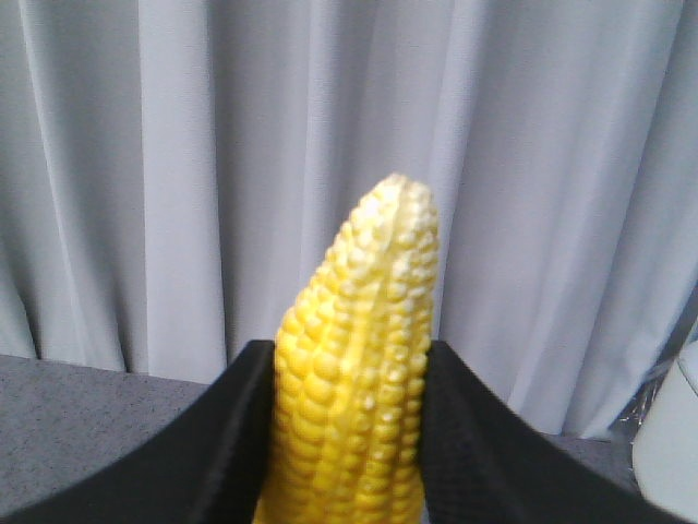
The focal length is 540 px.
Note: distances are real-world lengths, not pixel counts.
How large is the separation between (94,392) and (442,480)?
654 mm

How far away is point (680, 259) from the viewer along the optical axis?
0.54 m

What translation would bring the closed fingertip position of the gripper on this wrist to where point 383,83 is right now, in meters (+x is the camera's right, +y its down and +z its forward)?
(0.031, -0.183, 0.391)

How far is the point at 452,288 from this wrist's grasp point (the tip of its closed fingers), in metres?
0.49

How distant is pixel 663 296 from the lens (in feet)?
1.83

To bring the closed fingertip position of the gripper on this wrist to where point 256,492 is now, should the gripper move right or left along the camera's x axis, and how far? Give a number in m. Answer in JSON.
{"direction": "left", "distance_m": 0.018}

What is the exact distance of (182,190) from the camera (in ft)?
1.82

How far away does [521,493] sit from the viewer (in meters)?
0.07

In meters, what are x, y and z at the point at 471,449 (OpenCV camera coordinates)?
(0.018, 0.030, 0.081)

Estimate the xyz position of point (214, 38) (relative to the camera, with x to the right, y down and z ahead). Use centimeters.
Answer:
(-12.6, -19.1, 50.5)

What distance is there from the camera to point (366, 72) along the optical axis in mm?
510

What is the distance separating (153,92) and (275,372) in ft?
1.55

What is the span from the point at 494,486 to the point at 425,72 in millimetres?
464

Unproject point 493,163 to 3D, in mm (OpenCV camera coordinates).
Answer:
(140, -81, 534)

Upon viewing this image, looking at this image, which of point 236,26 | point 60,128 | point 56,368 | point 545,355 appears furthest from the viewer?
point 56,368

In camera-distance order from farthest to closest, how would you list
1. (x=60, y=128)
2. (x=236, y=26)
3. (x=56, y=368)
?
(x=56, y=368) > (x=60, y=128) > (x=236, y=26)

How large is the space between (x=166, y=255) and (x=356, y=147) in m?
0.24

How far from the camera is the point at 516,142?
1.721 feet

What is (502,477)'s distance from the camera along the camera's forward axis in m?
0.07

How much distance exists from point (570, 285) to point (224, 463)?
0.55 meters

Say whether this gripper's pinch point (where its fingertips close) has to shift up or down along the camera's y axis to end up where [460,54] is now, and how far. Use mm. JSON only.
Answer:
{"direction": "up", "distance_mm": 194}

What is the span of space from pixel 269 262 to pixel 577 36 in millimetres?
375

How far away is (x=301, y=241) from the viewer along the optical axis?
57.4 centimetres

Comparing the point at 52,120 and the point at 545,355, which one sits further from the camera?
the point at 545,355

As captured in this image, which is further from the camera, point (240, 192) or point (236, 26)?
point (240, 192)

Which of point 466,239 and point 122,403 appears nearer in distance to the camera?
point 466,239

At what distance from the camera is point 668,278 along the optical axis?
0.55 metres
